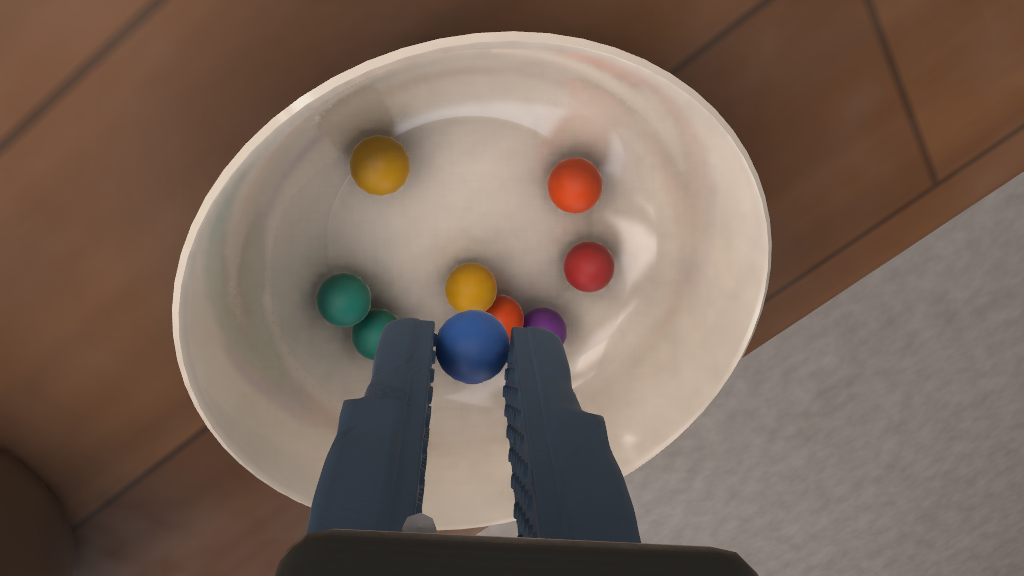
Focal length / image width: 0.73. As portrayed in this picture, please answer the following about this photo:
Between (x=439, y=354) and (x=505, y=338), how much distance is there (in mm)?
14

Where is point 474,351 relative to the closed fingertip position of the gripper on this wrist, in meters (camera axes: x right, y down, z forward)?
(0.002, -0.002, -0.015)

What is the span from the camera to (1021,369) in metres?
1.711

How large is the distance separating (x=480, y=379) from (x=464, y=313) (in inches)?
0.56

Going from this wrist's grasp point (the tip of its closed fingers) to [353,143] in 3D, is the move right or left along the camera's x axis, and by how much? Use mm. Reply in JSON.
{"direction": "left", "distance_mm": 32}

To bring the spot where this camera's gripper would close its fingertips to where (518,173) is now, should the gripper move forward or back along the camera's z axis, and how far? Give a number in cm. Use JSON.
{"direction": "forward", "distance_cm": 4.9}

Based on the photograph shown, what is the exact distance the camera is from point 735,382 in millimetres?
1523

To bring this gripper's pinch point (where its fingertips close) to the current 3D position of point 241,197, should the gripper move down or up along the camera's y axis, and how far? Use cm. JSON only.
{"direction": "up", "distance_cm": 3.6}

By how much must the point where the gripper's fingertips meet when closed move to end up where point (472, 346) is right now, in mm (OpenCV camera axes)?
(1, -3, -15)

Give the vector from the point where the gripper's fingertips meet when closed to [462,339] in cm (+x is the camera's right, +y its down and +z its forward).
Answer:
(-0.1, -0.5, -1.4)

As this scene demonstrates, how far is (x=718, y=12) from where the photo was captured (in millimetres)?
210

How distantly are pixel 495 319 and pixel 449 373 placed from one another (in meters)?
0.015

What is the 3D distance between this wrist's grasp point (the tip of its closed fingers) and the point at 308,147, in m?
0.070

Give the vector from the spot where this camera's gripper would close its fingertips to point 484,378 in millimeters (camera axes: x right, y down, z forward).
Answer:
(4, 4, -10)

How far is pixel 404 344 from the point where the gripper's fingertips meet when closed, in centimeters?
2.3

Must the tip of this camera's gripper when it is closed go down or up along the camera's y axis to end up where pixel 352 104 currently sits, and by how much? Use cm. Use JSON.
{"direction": "up", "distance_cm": 6.1}

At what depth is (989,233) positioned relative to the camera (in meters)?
1.444

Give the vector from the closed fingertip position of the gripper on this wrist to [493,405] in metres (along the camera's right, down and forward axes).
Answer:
(0.003, 0.024, 0.083)

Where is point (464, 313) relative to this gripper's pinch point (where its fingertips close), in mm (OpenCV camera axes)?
(-1, -10, -9)

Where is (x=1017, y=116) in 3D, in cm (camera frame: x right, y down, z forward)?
(17.1, -5.8, 25.4)
